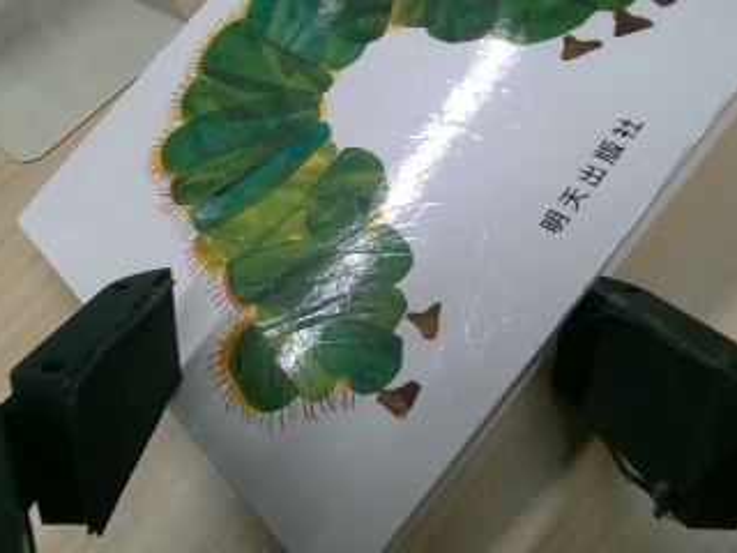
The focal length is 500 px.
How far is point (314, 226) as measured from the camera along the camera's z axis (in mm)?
94

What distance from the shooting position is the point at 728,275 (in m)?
0.110

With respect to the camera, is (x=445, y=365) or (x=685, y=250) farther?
(x=685, y=250)

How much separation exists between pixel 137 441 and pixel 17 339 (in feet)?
0.268

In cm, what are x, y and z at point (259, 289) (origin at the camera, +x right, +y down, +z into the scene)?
(-2.1, 0.2, 9.3)

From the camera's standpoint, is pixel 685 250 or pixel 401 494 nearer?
pixel 401 494

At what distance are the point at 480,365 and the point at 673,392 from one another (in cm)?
2.5

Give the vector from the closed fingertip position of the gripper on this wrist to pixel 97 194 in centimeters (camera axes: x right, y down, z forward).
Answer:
(-6.6, -2.6, 0.2)

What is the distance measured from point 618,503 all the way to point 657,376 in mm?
32

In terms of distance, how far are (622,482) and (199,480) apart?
0.267ft

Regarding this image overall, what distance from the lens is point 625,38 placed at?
0.092 meters

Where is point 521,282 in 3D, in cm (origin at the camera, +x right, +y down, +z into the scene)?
(2.4, 0.1, 8.2)

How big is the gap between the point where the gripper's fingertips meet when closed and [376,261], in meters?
0.024

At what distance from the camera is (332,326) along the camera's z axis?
89mm

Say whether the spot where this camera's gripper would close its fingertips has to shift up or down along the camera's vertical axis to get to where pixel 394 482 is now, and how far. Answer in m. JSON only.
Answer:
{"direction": "down", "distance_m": 0.026}

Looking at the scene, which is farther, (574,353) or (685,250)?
(685,250)

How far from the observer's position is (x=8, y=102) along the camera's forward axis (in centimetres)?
18.9

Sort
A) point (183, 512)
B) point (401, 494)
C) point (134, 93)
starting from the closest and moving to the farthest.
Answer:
point (401, 494) → point (183, 512) → point (134, 93)

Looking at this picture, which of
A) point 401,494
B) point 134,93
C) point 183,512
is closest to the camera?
point 401,494

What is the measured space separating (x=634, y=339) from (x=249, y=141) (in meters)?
0.078

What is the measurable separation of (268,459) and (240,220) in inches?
1.79

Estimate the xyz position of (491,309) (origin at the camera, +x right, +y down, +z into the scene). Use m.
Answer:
(0.020, 0.005, 0.082)

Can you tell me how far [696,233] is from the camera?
11.6 centimetres

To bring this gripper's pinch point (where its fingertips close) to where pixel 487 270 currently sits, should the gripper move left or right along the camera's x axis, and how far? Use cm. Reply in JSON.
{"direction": "right", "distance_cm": 1.9}

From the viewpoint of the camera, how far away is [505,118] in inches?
3.67

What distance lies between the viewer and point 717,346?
2.69 inches

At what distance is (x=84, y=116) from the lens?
17.5 centimetres
